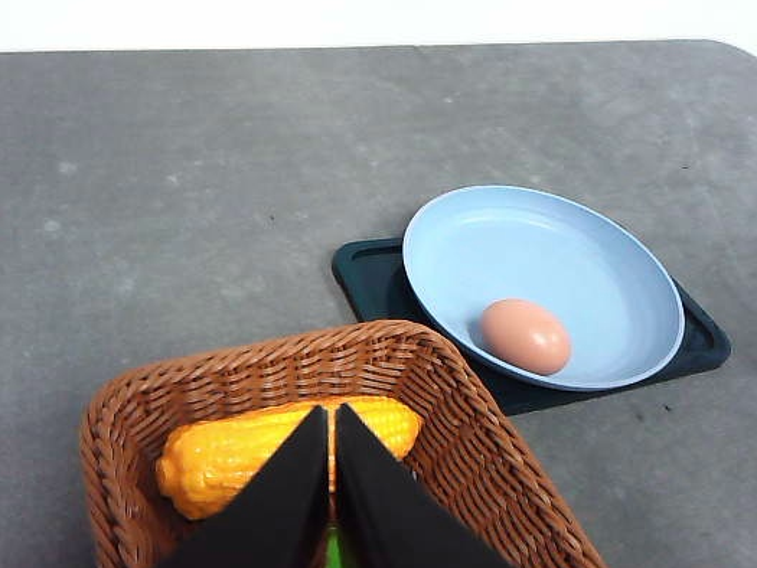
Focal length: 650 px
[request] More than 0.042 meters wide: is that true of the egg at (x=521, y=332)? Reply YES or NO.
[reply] YES
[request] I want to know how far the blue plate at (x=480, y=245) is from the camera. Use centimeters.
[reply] 53.4 centimeters
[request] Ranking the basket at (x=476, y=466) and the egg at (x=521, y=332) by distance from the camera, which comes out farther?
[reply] the egg
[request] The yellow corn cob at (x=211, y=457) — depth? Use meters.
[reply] 0.293 meters
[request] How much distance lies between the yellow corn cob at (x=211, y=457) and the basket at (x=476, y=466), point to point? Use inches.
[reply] 5.3 inches
